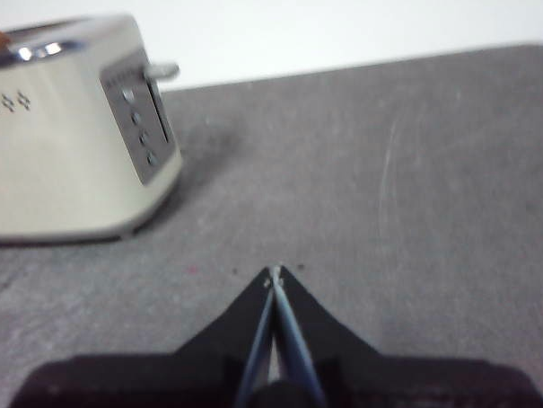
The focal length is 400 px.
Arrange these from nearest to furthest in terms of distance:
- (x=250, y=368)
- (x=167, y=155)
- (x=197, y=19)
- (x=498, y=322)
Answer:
(x=250, y=368), (x=498, y=322), (x=167, y=155), (x=197, y=19)

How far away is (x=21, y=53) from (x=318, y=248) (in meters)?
0.261

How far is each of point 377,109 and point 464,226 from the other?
265mm

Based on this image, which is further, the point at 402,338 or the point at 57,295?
the point at 57,295

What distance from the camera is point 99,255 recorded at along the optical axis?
0.372 m

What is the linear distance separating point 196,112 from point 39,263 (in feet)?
1.176

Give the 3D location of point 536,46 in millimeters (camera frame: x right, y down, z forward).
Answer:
(418, -249, 633)

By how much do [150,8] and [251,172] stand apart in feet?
1.488

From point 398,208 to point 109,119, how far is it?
0.835 feet

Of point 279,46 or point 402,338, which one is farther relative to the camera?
point 279,46

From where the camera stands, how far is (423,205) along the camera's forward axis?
34.8 centimetres

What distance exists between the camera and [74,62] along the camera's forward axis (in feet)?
0.992

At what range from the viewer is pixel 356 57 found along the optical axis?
72.1 cm

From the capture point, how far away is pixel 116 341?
0.283 m

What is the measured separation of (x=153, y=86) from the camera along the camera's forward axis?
1.281 feet

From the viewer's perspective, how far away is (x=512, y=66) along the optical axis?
0.580 meters

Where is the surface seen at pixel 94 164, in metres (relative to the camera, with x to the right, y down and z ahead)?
(-0.145, -0.033, 0.335)

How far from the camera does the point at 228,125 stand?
58.7 cm

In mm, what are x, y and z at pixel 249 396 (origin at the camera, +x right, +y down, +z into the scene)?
(-4, 39, 82)

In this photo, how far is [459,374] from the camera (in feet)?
0.182

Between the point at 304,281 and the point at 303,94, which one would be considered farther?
the point at 303,94

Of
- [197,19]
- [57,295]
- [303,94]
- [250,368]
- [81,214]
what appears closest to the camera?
[250,368]

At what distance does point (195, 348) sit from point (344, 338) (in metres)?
0.031
